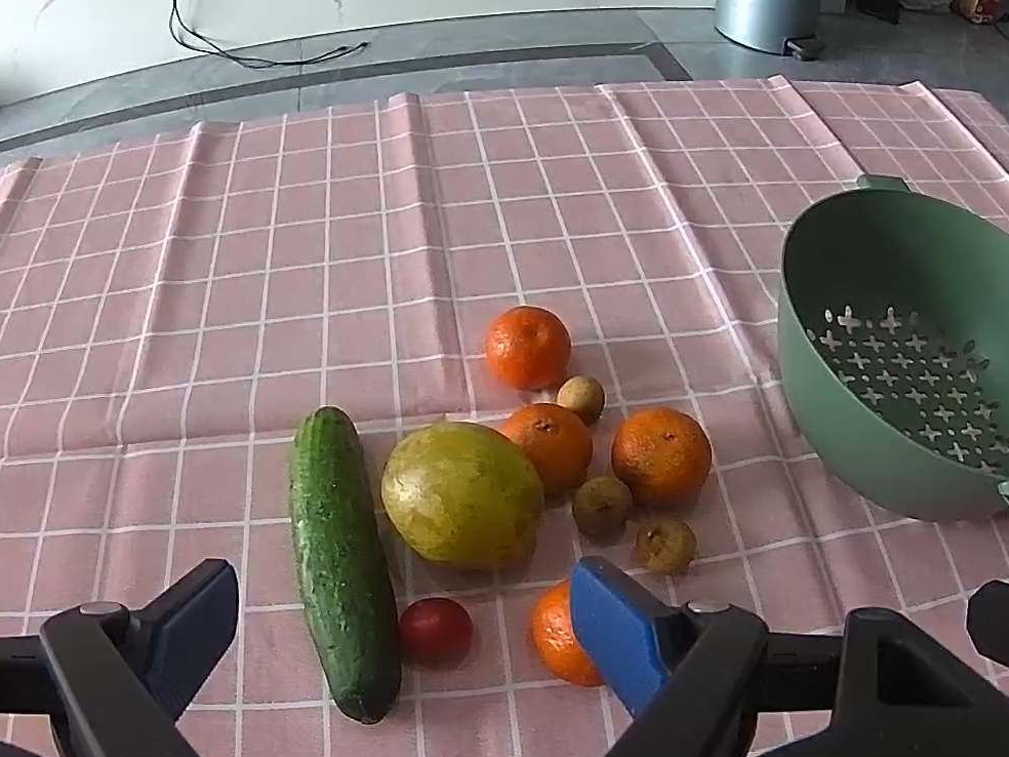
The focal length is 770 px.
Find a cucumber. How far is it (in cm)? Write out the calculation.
Position in the image: (342, 562)
Opposite edges: (298, 575), (387, 557)
Size in the image = √((387 - 298)² + (575 - 557)²) = 91 px
Actual size ≈ 3.8 cm
Depth = focal length · actual size / size in the image = 770 · 3.8 / 91 = 32.2 cm
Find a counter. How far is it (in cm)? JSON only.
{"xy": [91, 280], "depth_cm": 49.6}
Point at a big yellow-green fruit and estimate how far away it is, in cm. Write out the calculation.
Position in the image: (462, 494)
Opposite edges: (381, 472), (540, 517)
Size in the image = √((540 - 381)² + (517 - 472)²) = 165 px
Actual size ≈ 6.8 cm
Depth = focal length · actual size / size in the image = 770 · 6.8 / 165 = 31.7 cm
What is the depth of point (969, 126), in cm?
54.1
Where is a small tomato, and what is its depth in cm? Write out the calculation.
Position in the image: (435, 631)
Opposite edges: (400, 633), (474, 633)
Size in the image = 474 - 400 = 74 px
Actual size ≈ 3.0 cm
Depth = focal length · actual size / size in the image = 770 · 3.0 / 74 = 31.2 cm
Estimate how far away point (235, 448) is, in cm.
39.0
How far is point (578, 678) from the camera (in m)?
0.280
